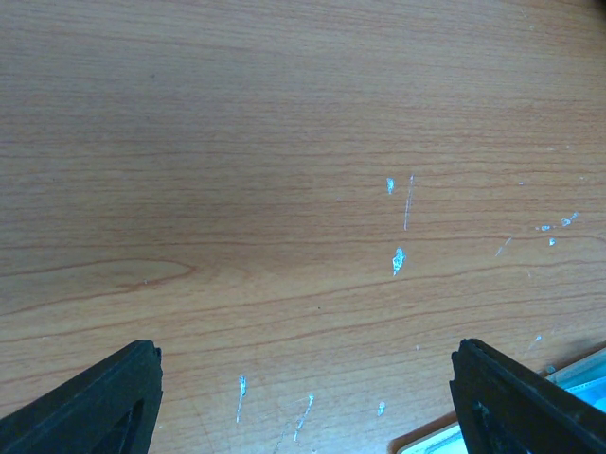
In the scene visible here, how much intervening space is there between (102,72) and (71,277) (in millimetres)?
88

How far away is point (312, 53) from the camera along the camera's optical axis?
186 millimetres

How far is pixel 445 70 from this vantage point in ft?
0.68

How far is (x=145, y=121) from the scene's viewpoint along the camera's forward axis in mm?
161

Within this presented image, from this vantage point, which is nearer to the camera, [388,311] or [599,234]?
[388,311]

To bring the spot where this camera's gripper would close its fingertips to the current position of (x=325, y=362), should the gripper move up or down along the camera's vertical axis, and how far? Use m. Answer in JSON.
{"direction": "down", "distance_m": 0.027}

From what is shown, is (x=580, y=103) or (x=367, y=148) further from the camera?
(x=580, y=103)

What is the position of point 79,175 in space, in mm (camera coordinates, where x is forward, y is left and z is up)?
(152, 91, 22)

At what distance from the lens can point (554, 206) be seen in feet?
0.71

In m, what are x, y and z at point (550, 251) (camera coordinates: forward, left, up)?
(0.212, -0.145, -0.013)

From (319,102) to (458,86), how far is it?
0.280 ft

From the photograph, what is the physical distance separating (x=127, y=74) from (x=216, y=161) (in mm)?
54

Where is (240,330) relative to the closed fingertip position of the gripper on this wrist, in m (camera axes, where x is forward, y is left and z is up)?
(0.067, 0.028, -0.010)

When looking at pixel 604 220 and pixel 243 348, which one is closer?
pixel 243 348

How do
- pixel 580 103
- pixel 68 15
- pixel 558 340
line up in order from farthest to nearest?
pixel 580 103 > pixel 558 340 > pixel 68 15

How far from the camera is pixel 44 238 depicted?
14.6 cm

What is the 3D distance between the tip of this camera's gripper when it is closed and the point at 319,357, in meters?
0.08

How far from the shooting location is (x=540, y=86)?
0.22 m

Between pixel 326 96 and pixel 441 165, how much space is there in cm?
7.2

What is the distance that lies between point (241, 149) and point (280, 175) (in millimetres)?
21

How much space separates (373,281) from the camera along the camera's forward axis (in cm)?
18.1

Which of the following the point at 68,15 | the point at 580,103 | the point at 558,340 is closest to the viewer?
the point at 68,15

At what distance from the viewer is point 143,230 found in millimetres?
156

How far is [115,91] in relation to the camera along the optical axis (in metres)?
0.16

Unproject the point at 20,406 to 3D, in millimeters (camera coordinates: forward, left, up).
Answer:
(137, 105, -67)

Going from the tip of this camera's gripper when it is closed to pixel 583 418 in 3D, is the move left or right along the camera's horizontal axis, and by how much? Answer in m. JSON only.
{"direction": "right", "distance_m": 0.043}

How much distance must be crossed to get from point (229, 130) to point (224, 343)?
9.5 centimetres
